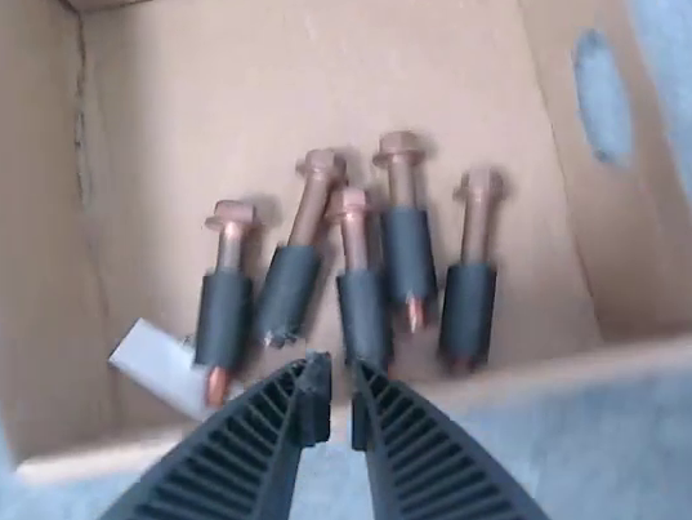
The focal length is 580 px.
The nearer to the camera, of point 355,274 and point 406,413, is point 406,413.
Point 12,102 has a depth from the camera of 7.3 inches.
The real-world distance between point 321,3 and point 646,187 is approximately 6.1 inches.
